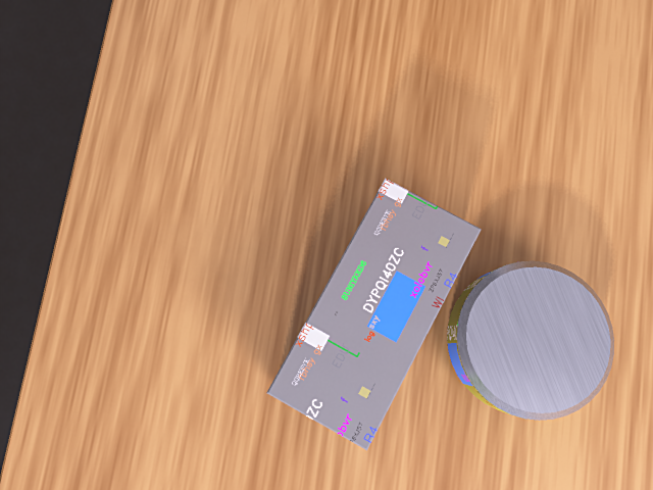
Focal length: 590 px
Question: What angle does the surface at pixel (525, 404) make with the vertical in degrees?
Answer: 89 deg

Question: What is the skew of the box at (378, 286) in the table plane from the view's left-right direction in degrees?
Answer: 61 deg

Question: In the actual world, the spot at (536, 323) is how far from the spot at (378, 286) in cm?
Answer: 9.1cm

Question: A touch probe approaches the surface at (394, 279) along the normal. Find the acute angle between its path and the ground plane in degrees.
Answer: 90 deg

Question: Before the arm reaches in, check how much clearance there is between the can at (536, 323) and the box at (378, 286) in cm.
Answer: 1.3cm

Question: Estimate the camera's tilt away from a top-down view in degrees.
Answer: 10 deg

